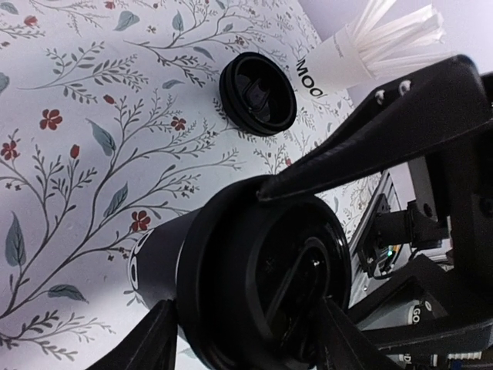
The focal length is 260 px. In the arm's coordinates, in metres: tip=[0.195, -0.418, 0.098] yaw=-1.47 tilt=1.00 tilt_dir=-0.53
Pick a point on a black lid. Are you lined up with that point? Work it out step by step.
Black lid: pixel (257, 94)
Where the gripper would land, going straight down: (245, 314)
Gap right in the image ~ 0.095 m
Gap up in the image ~ 0.189 m
Image right, in the arm's axes = (cos(yaw), sin(yaw)) = (cos(-1.47), sin(-1.47)) = (0.101, -0.995)
Image up, in the arm's axes = (-sin(yaw), cos(yaw)) = (0.995, 0.101)
Move = gap right * image right + gap up * image up = 0.095 * (0.101, -0.995) + 0.189 * (0.995, 0.101) = (0.198, -0.075) m
Target = tip + move = (0.195, -0.418) + (0.198, -0.075) = (0.393, -0.493) m
Length of the move = sqrt(0.198**2 + (-0.075)**2) = 0.212 m
Lined up (within 0.02 m)? 0.212 >= 0.02, so no
